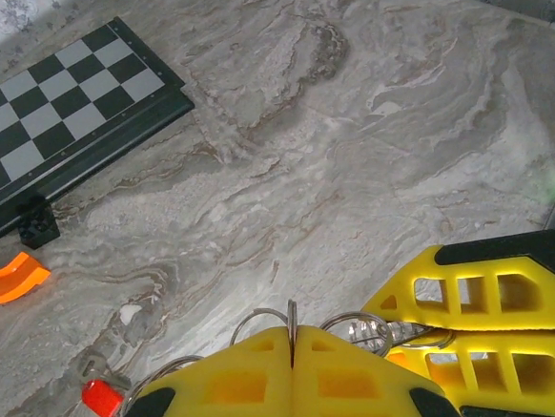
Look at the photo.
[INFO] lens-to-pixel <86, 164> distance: 43.3 centimetres
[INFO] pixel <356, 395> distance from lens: 7.1 centimetres
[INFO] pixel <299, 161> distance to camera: 42.4 centimetres
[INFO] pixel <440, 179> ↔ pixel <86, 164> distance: 39.6 centimetres
